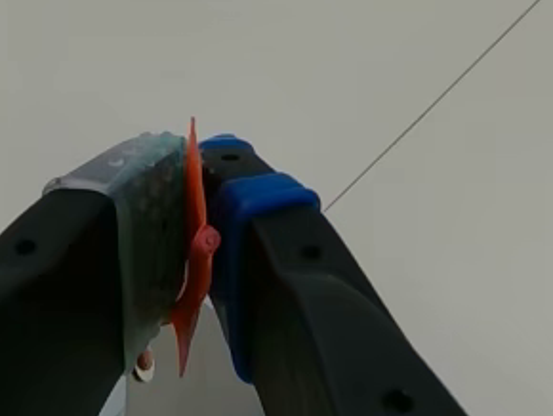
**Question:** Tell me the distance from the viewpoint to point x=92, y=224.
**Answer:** 9.8 centimeters.

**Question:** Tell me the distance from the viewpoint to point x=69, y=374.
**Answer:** 9.4 centimeters.

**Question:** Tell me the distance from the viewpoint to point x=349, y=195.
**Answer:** 31.2 centimeters.

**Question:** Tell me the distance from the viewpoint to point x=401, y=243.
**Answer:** 29.6 centimeters.

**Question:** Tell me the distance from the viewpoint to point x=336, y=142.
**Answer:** 32.6 centimeters.

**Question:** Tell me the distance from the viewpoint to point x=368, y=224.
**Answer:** 30.3 centimeters.

